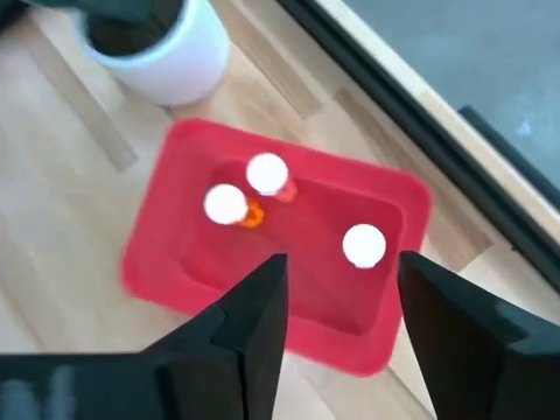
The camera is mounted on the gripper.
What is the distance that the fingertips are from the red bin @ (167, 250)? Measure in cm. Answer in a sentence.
Measured from the fingertips, the red bin @ (167, 250) is 22.8 centimetres away.
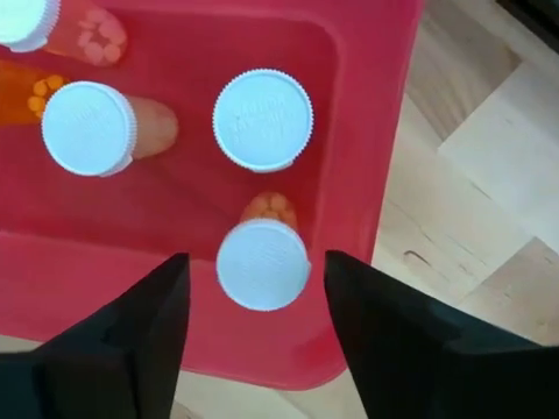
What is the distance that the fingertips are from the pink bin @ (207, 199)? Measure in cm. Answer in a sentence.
Measured from the fingertips, the pink bin @ (207, 199) is 7.0 centimetres away.
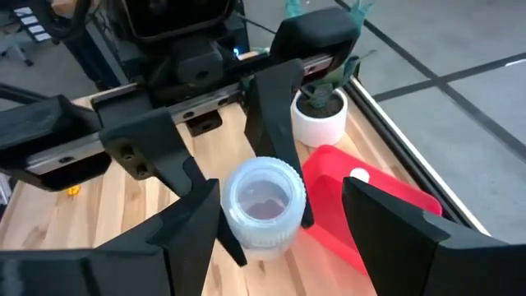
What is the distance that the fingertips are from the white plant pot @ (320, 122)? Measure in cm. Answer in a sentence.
Measured from the fingertips, the white plant pot @ (320, 122) is 36.3 centimetres away.
